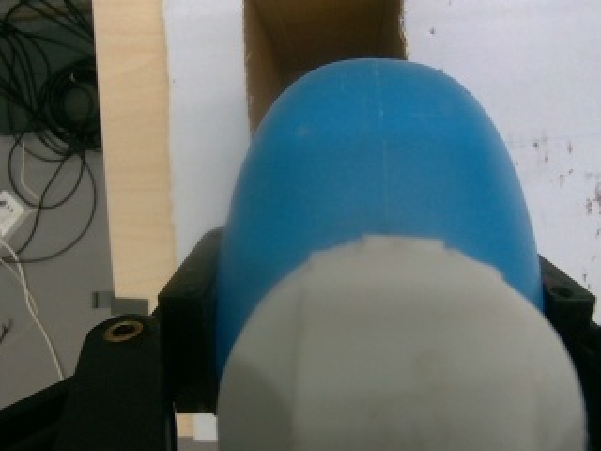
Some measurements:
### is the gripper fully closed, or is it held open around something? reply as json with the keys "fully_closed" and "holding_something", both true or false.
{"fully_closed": false, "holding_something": true}

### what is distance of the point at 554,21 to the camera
35.7 cm from the camera.

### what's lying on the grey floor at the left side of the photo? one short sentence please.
a tangle of black cables and a white cord are on the grey floor.

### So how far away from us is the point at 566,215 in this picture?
It's about 36.4 cm away.

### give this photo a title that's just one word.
grasp

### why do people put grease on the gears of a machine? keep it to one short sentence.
grease cuts down friction and wear where the gear teeth rub together.

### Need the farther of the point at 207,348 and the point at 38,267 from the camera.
My answer is the point at 38,267.

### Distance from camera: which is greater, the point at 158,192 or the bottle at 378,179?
The point at 158,192 is the farther one.

